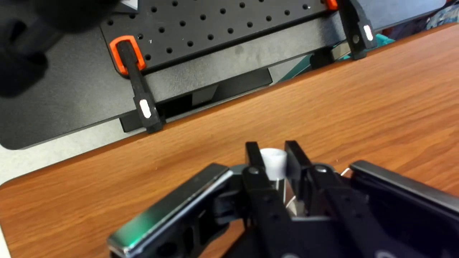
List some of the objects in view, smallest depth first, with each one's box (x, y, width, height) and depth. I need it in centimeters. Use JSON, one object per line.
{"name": "orange black clamp", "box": [110, 36, 54, 97], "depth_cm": 27.4}
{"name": "black perforated metal plate", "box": [101, 0, 226, 72], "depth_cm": 30.1}
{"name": "orange black clamp", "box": [336, 0, 41, 60], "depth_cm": 30.2}

